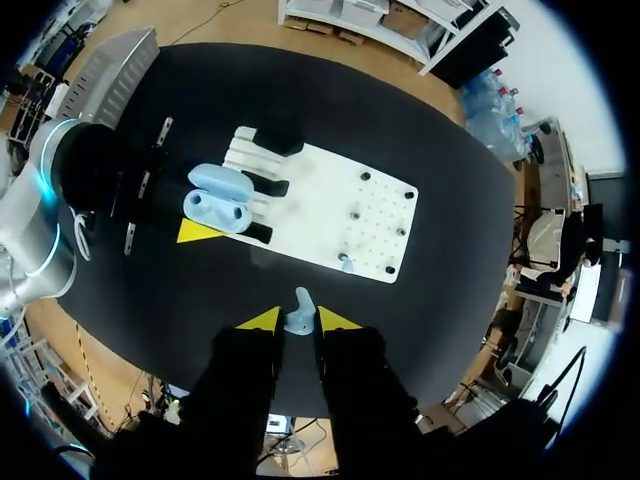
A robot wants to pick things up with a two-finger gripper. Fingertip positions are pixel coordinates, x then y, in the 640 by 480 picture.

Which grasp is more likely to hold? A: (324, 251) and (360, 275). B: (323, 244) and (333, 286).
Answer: A

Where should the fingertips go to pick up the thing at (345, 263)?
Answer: [[330, 260], [354, 261]]

